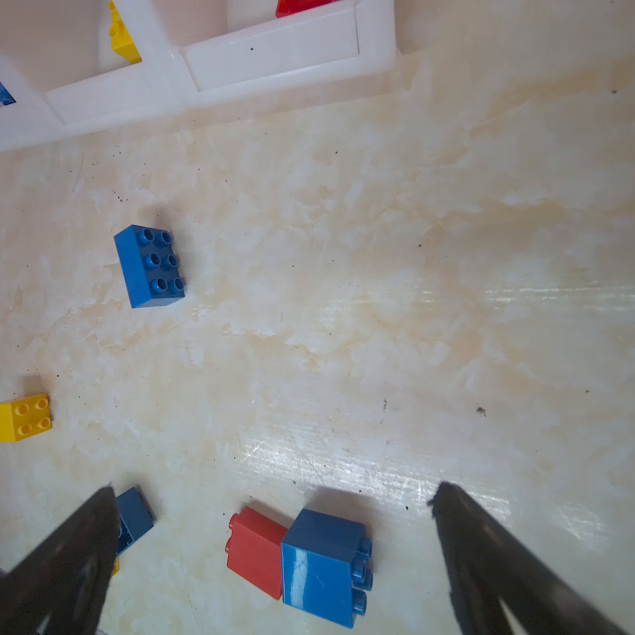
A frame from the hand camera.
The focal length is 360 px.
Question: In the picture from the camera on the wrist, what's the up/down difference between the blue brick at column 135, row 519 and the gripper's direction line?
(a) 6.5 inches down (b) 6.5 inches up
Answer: a

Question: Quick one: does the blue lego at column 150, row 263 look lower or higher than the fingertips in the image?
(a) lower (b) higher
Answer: b

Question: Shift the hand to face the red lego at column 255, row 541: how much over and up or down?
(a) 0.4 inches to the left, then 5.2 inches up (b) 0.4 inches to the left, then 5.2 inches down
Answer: b

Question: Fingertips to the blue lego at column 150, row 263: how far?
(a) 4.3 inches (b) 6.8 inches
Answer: b

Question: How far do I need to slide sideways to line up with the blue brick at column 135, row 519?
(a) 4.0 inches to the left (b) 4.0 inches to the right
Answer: a

